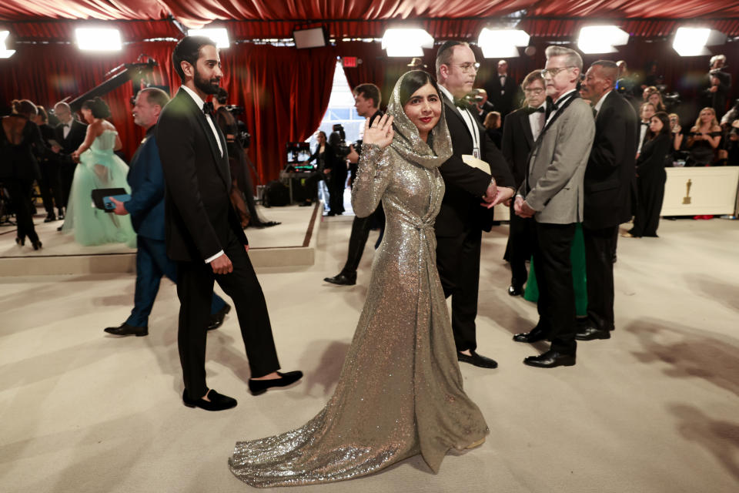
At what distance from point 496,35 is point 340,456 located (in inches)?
334

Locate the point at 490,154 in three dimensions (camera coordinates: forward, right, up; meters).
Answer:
(2.40, 0.61, 0.47)

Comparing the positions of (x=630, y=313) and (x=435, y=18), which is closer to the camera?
(x=630, y=313)

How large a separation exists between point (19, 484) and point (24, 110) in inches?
205

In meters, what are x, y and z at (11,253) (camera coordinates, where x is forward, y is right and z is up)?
(4.82, -3.63, -0.07)

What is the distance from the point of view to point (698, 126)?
7312 mm

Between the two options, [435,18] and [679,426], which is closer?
[679,426]

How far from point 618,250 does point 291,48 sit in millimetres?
7146

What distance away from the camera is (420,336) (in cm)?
164

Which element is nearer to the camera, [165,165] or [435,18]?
[165,165]

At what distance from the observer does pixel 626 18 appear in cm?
898

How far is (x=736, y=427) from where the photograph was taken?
2.02 meters

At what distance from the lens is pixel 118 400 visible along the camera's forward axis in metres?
2.29

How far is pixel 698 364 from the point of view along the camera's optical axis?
2588 millimetres

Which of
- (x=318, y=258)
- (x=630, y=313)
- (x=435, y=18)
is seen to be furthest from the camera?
(x=435, y=18)

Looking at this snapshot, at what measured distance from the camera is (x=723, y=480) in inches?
66.3

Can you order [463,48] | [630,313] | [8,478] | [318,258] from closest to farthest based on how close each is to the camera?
1. [8,478]
2. [463,48]
3. [630,313]
4. [318,258]

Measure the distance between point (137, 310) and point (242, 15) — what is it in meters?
6.73

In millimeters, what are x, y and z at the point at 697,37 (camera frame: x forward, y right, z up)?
(9148, 6329, 4029)

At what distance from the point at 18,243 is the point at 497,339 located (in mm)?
5154

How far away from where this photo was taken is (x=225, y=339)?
119 inches

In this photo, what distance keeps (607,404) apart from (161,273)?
8.57ft

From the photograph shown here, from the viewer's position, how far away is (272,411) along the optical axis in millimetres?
2164
